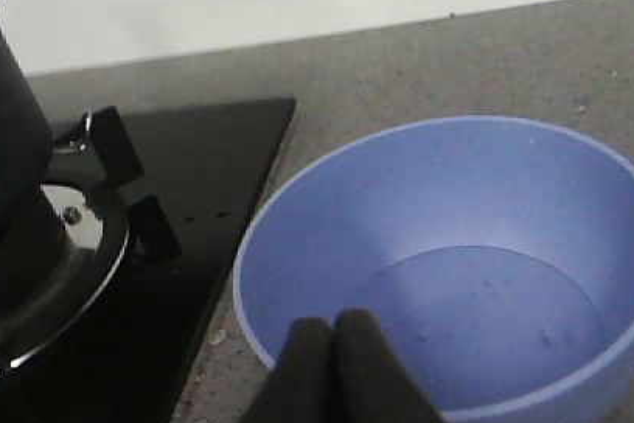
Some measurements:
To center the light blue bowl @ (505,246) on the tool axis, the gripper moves 7.5 centimeters to the right and 7.8 centimeters down.
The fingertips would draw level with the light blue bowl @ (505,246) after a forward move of 19.7 centimeters.
